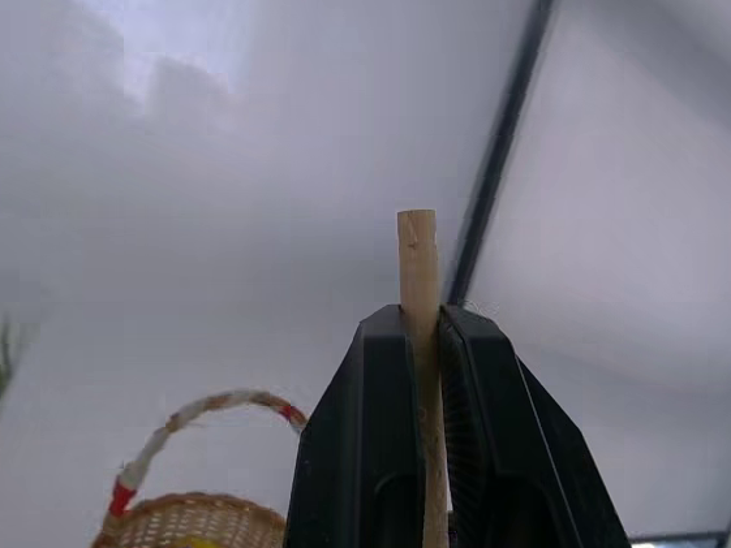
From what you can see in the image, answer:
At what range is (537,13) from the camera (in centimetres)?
80.2

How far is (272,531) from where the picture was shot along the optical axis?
57.1 cm

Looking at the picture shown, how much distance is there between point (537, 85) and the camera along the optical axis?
2.716 ft

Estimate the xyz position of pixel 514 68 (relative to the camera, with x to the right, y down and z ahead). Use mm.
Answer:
(233, -324, 809)

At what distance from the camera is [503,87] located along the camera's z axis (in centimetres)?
81.0

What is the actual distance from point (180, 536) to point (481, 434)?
60.4cm

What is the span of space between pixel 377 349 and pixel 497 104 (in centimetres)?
81.4

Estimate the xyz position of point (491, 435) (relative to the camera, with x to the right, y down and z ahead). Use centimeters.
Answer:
(1.6, 2.0, 6.4)

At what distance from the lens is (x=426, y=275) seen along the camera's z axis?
0.099 m

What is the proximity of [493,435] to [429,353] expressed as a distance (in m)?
0.031

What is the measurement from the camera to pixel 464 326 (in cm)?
8.4

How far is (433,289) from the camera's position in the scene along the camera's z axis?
0.325 feet

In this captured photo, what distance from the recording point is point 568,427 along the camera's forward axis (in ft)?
0.219

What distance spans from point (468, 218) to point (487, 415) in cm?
79.0

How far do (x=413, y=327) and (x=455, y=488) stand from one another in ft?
0.106

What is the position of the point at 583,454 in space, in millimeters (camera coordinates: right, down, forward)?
(28, 23, 64)

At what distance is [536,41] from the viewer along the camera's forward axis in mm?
811
